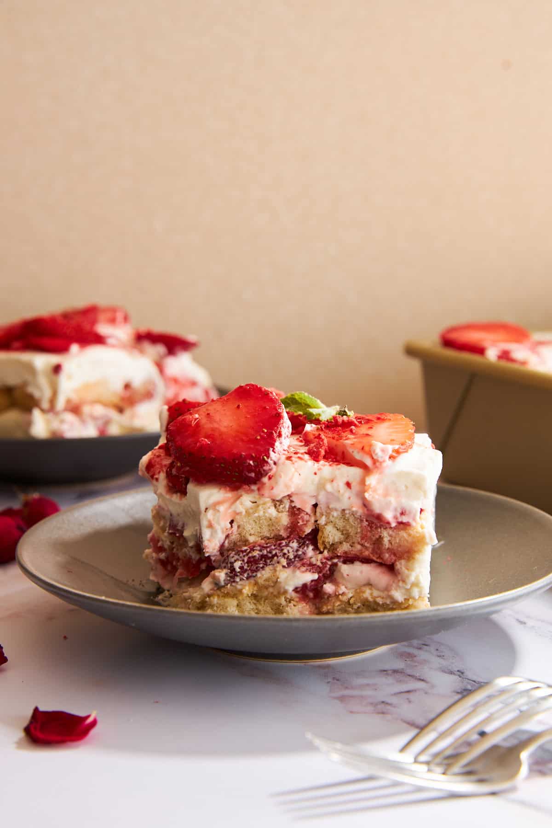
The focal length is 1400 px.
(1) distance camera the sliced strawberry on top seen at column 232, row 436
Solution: ~0.368 m
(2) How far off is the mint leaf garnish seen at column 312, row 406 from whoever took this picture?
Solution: ~0.407 m
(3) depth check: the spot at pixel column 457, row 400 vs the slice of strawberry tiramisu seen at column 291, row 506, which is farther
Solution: the spot at pixel column 457, row 400
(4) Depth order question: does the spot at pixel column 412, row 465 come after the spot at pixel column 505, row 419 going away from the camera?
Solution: no
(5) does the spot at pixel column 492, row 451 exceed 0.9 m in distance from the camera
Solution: no
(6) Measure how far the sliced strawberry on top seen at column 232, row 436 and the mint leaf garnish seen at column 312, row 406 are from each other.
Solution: ~0.045 m
